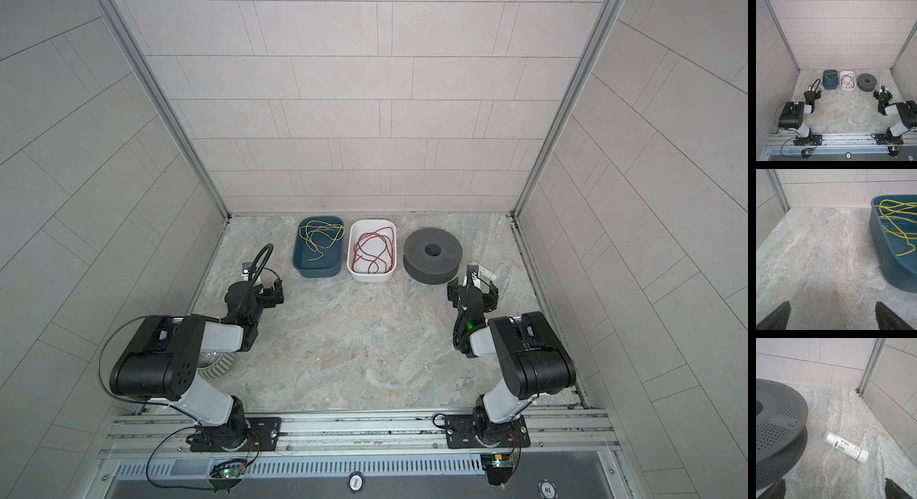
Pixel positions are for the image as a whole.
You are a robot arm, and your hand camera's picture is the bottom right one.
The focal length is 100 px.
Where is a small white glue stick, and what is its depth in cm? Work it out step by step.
Location: (845, 446)
Opposite edges: (824, 435), (867, 458)
Size in the image = √((867 − 824)² + (458 − 435)²) = 49 px
True size ≈ 9.6 cm
Depth = focal length × true size / size in the image = 100 × 9.6 / 49 = 19.6 cm
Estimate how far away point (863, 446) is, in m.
0.240
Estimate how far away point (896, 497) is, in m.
0.073
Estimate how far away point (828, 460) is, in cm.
19.9
